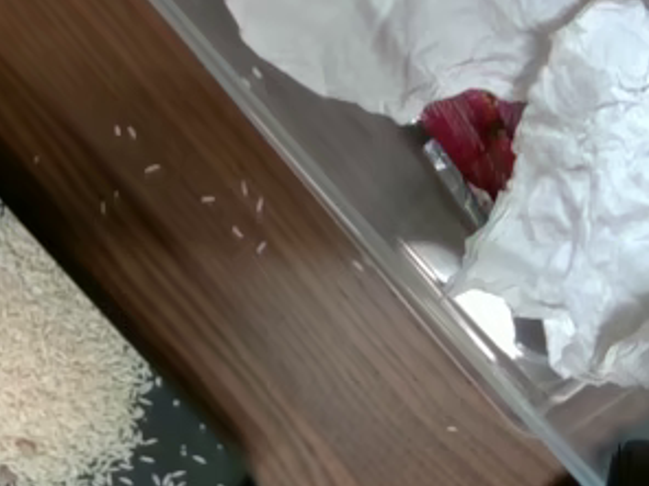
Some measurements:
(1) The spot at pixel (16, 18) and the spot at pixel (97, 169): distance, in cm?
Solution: 7.7 centimetres
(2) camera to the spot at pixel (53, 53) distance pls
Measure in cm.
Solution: 31.0 centimetres
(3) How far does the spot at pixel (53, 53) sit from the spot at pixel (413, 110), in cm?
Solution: 16.2 centimetres
